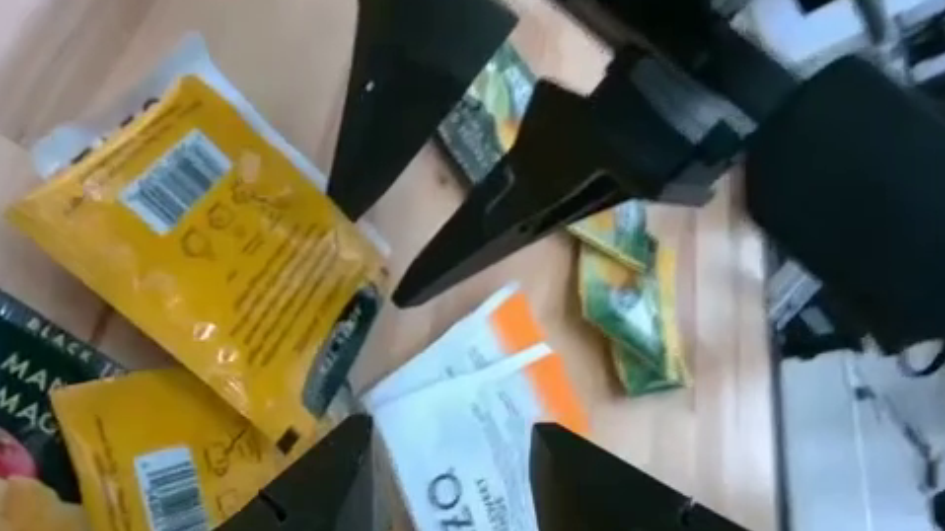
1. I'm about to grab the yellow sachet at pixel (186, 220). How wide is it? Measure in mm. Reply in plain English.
I'd say 74mm.
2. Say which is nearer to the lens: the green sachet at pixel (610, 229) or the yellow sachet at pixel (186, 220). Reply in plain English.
Pretty sure it's the yellow sachet.
